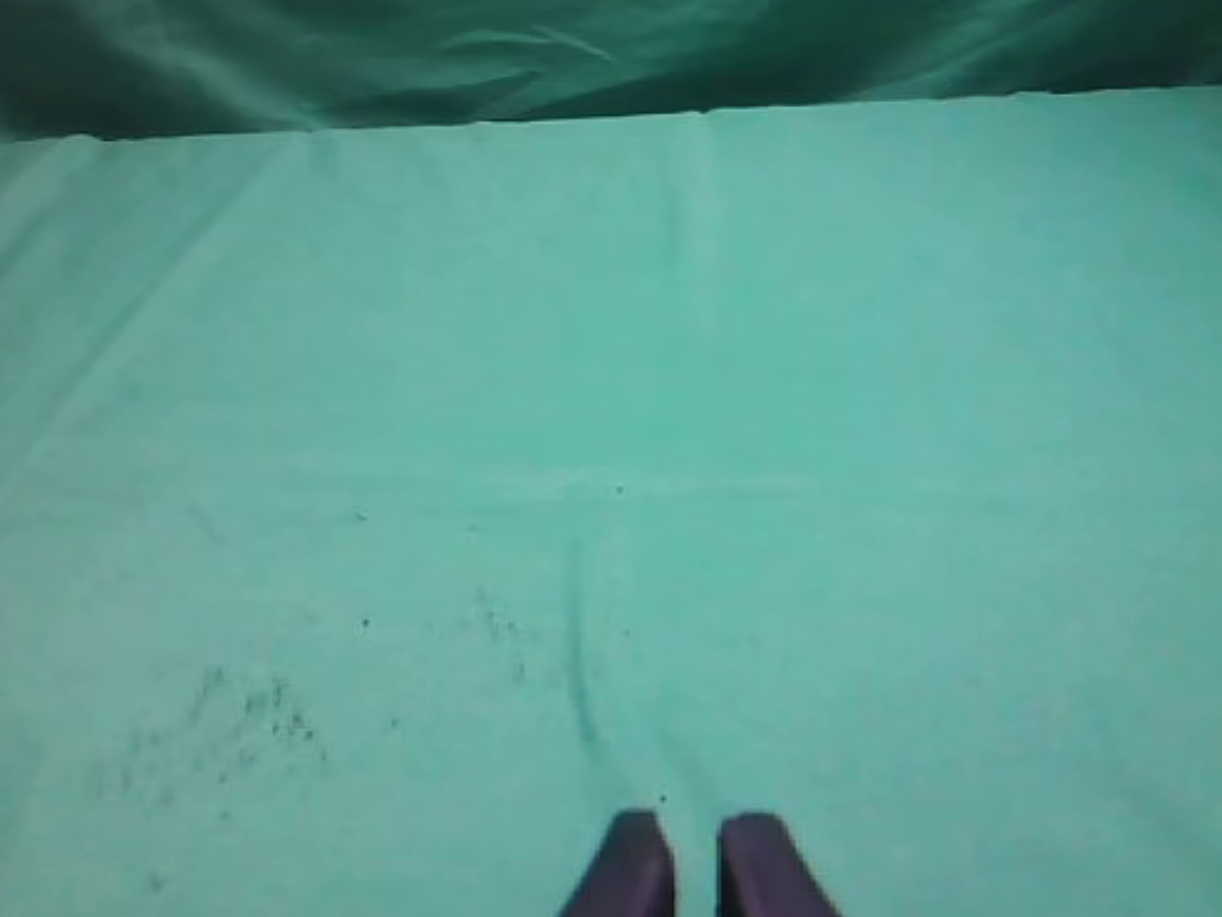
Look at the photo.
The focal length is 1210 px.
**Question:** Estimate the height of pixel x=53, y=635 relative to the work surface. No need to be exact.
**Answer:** 0 centimeters.

